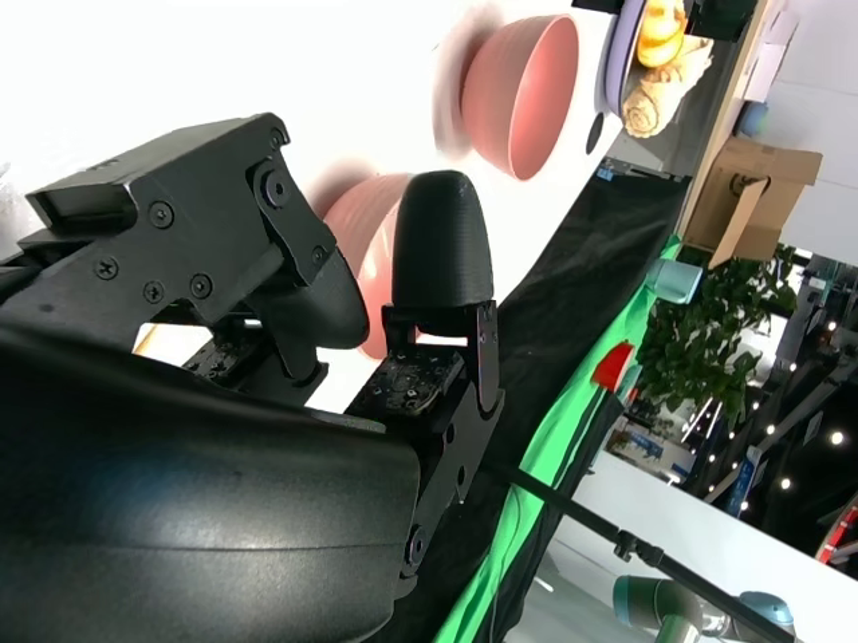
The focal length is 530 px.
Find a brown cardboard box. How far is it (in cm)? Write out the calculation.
Pixel: (755, 184)
Edges: (718, 264), (775, 149)
Span in pixels = √((775 - 718)² + (264 - 149)²) = 128 px
Actual span ≈ 34.9 cm
Distance from the camera = focal length × actual span / span in pixels = 530 × 34.9 / 128 = 144.5 cm
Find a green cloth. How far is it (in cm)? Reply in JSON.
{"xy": [555, 434], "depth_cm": 93.3}
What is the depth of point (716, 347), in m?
2.66
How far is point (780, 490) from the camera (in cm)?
408.5
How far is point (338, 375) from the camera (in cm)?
41.6
